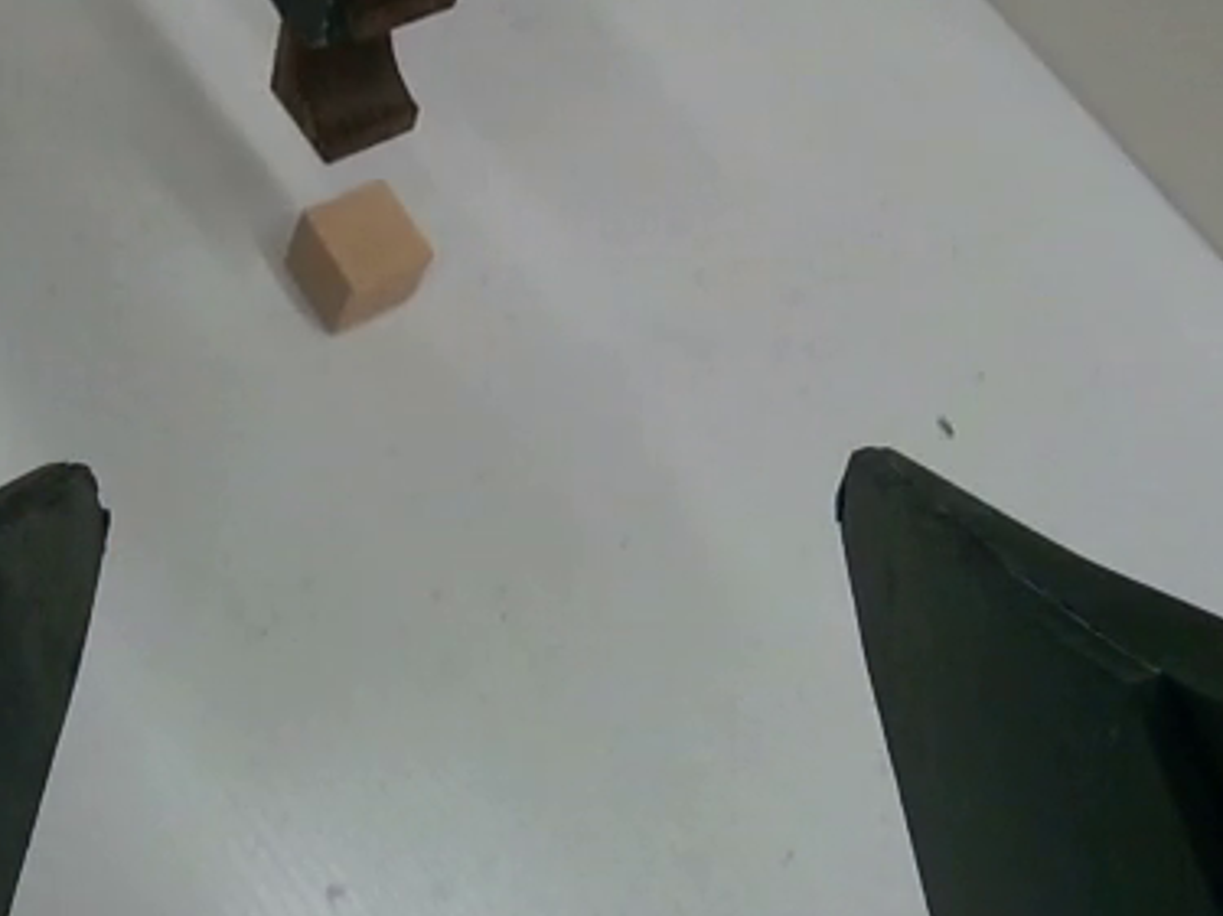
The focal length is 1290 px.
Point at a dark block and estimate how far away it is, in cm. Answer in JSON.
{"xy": [350, 92], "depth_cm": 33.3}
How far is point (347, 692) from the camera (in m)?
0.344
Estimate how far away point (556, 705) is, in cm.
36.1
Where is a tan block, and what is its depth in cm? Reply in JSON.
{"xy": [353, 255], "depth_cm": 37.7}
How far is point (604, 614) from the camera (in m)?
0.380
